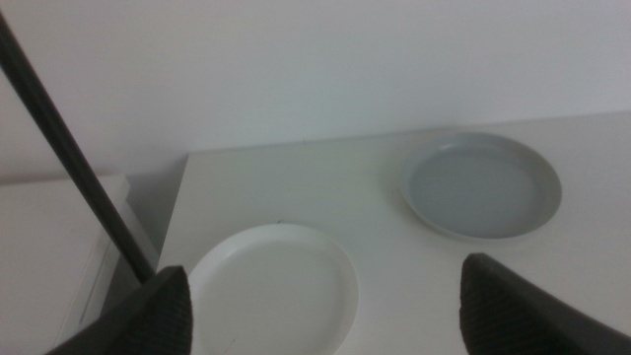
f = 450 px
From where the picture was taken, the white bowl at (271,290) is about 48 centimeters away.
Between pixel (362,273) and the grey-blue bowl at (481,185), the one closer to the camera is pixel (362,273).
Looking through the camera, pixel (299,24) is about 54 centimeters away.
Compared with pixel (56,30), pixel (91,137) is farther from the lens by 12 centimeters.
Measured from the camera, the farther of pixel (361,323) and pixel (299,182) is pixel (299,182).
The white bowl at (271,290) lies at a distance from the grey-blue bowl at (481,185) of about 29 centimeters.
